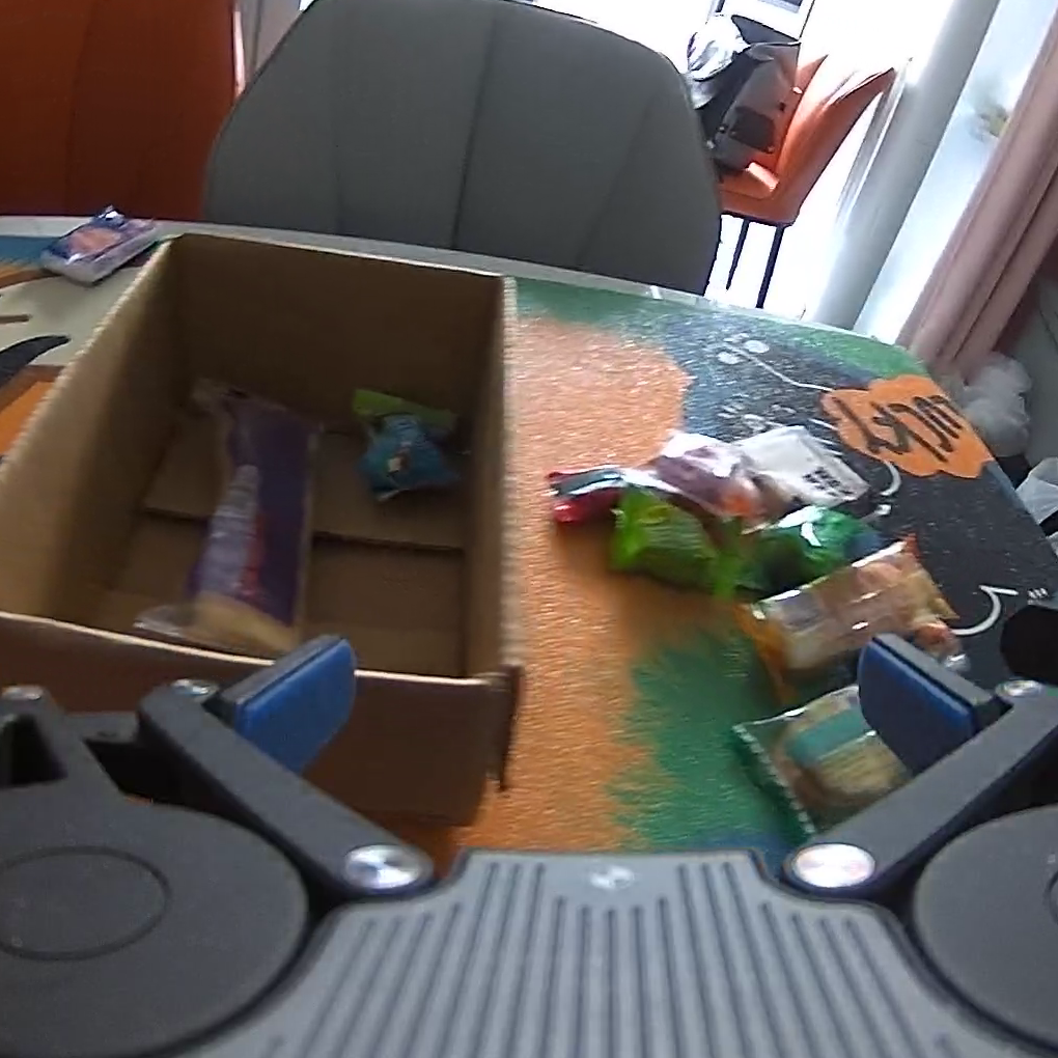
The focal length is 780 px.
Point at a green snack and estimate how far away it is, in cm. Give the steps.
Position in the image: (659, 541)
Endpoints: (614, 525), (727, 554)
Size in pixels = √((727 - 614)² + (554 - 525)²) = 117 px
Real size ≈ 5.3 cm
Depth = focal length · real size / size in pixels = 780 · 5.3 / 117 = 35.3 cm
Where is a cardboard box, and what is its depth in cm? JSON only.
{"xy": [88, 527], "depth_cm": 22.6}
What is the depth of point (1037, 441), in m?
1.769
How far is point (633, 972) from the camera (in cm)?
4.9
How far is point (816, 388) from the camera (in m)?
0.530
